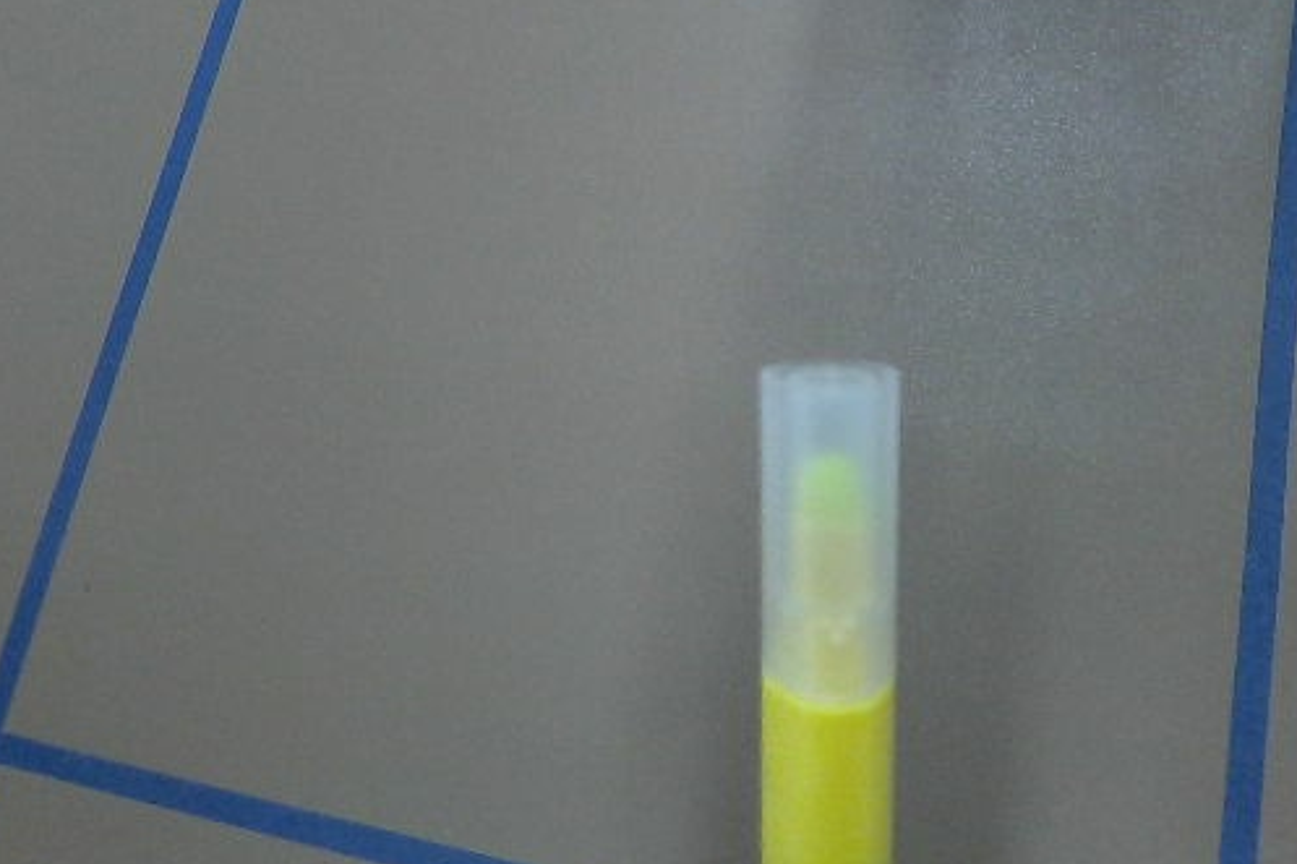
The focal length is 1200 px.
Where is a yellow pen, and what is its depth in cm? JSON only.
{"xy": [828, 416], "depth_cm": 14.2}
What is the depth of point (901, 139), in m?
0.416
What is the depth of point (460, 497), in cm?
40.8
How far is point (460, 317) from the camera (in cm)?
42.6
